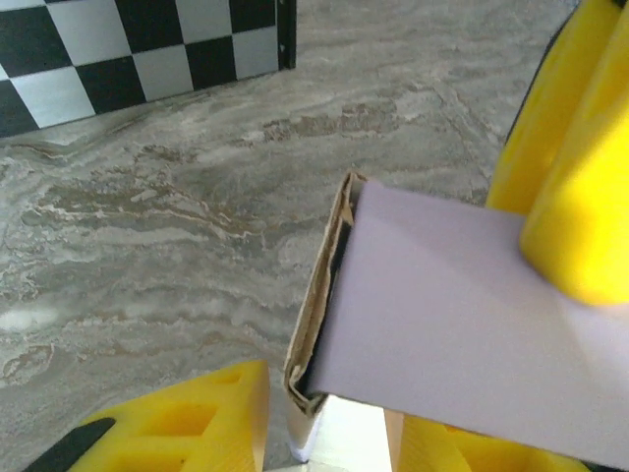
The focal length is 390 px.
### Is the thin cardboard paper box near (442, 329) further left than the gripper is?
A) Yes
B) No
B

